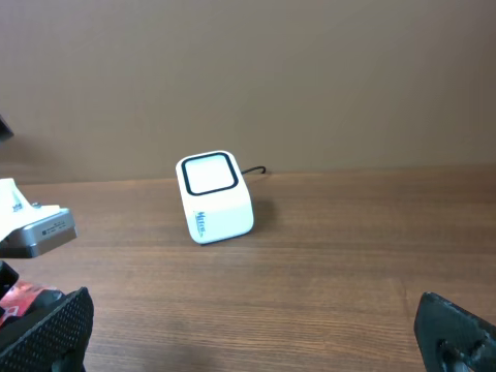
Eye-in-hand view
In order to align with the white scanner at (212, 184), should the arm translate left or right?
A) right
B) left
B)
Looking down the gripper's axis, how far ahead of the tips is the white scanner at (212, 184)?
A) 34.9 cm
B) 18.1 cm
A)
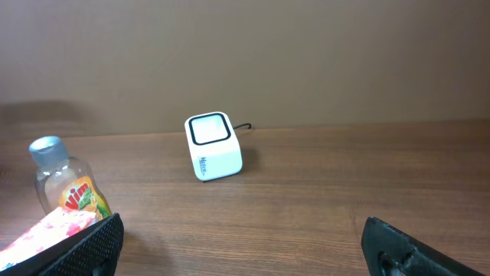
In order to align with the bottle, should the arm translate left or right?
A) right
B) left
B)
Looking down the gripper's axis, how far ahead of the tips is the white scanner?
A) 57.1 cm
B) 152.9 cm
C) 34.9 cm
D) 93.4 cm
C)
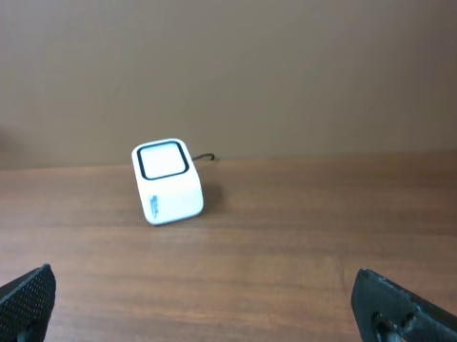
In order to align with the white scanner, should the arm translate left or right?
A) right
B) left
B)
Looking down the gripper's axis, how far ahead of the tips is the white scanner?
A) 36.0 cm
B) 59.7 cm
C) 99.0 cm
A)
